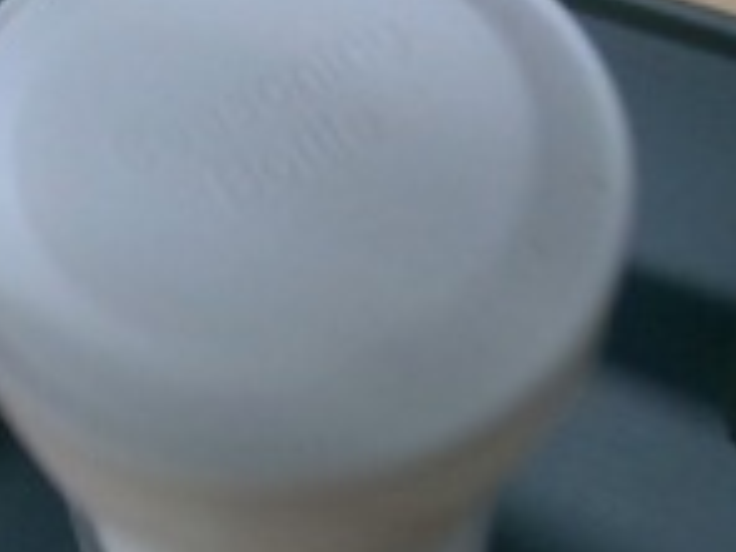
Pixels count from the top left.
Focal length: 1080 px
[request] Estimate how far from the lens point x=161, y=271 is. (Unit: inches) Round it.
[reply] 3 in.
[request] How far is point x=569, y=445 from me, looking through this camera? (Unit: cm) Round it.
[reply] 22 cm.
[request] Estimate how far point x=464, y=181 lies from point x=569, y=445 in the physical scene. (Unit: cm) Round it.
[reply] 15 cm.
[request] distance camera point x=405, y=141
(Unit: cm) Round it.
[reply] 9 cm.
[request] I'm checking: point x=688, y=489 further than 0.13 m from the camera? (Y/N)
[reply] Y.
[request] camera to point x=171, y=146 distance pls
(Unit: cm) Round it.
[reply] 8 cm.
